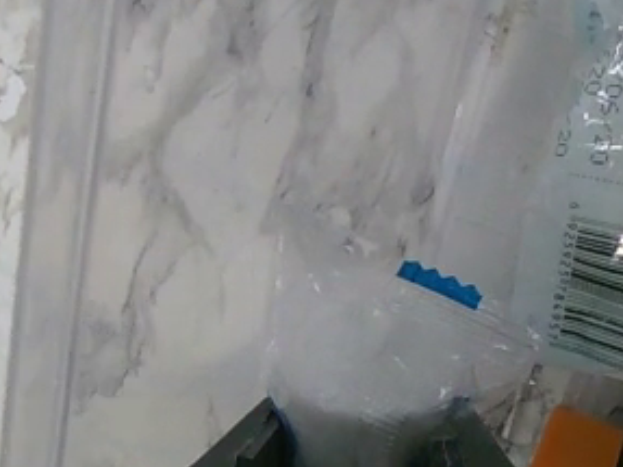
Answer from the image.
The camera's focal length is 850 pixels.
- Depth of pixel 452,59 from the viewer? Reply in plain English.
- About 7.5 inches.
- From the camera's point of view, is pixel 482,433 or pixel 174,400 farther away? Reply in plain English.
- Pixel 174,400 is the farther one.
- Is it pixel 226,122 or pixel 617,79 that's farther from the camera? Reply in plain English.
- pixel 226,122
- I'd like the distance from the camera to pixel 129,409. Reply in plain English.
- It's roughly 9.7 inches from the lens.
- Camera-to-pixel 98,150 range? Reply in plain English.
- Roughly 9.2 inches from the viewpoint.
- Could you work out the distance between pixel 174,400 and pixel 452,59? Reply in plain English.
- Just about 4.7 inches.
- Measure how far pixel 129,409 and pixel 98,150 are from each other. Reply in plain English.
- Straight line: 2.9 inches.
